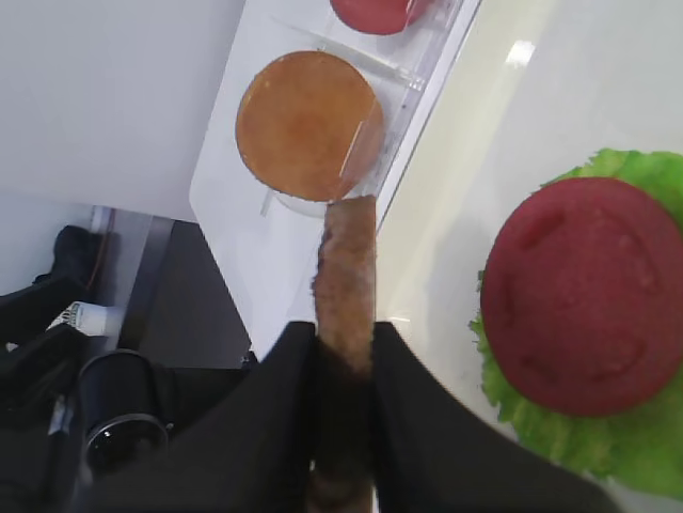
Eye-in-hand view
(1) Tell me the distance from the viewpoint to the point at 6,221. [inches] Answer in JSON.
Solution: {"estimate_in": 53.3}
(2) Tell me which of the point at 73,313 and the point at 488,444 sits nearer to the lens. Answer in JSON.
Solution: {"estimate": "point at 488,444"}
(3) Tell which is farther away: the point at 61,84 or the point at 114,428. Answer in JSON.
Solution: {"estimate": "point at 61,84"}
(4) I want the depth gap: how far behind the point at 623,491 is the point at 63,262 in inches? Answer in JSON.
Solution: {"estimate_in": 45.5}
(5) Checking: how far is the point at 61,84 from the point at 623,491 in inches? Answer in JSON.
Solution: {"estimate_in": 29.7}
